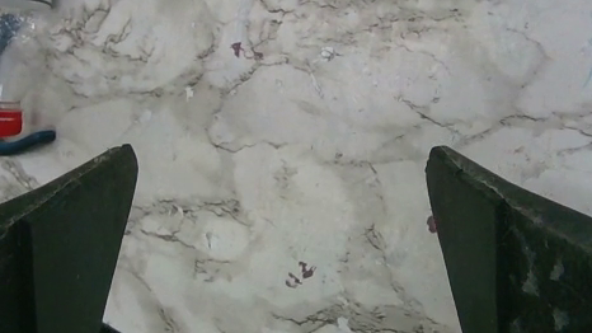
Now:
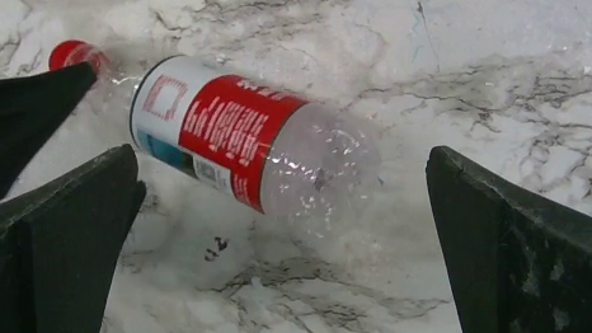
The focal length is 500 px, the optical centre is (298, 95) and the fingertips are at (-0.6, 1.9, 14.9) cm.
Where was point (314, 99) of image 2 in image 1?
[439, 118]
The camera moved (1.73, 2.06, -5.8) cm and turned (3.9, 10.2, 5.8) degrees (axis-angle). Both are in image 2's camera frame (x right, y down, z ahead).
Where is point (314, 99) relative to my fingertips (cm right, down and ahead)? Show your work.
Match in image 1: (439, 118)
Lens distortion: small
Without the rotation = (439, 118) rotated by (-3.9, -10.2, -5.8) degrees = (350, 141)
Parallax in y = 141 − 99 = 42 px
Pixels from centre = 141 − 95 = 46 px
Depth = (focal length × move down − pixels from centre × move ahead) / parallax = (500 × 2.06 − 46 × (-5.8)) / 42 = (1030 − (-266.8)) / 42 = 1296.8 / 42 = 30.9 cm
Right of the camera = (x − centre x) × depth / focal length = (314 − 298) × 30.9 / 500 = 1.0 cm
Down from the camera = (y − centre y) × depth / focal length = (99 − 95) × 30.9 / 500 = 0.2 cm
Offset = (right, down, depth) − fingertips = (1.0, 0.2, 30.9) − (-0.6, 1.9, 14.9) = (1.6, -1.7, 16.0) cm
Between the fingers? no
